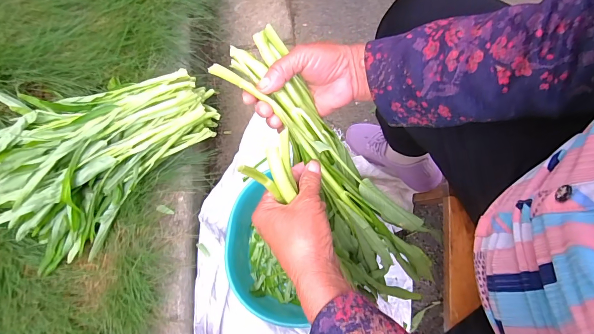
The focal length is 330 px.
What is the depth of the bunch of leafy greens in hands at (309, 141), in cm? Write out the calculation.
Opposite edges: (216, 64), (395, 295)
Physical span ≈ 33.8 cm
Span in the image = √((395 - 216)² + (295 - 64)²) = 292 px
Distance = focal length · physical span / span in the image = 330 · 33.8 / 292 = 38.2 cm
